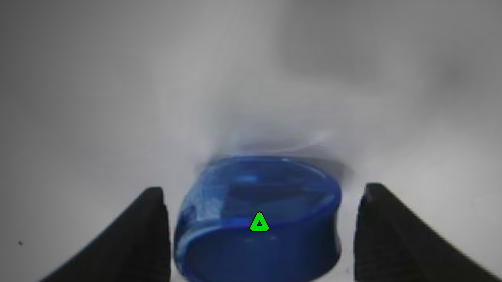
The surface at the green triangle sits 0.6 in from the gripper's fingertips.
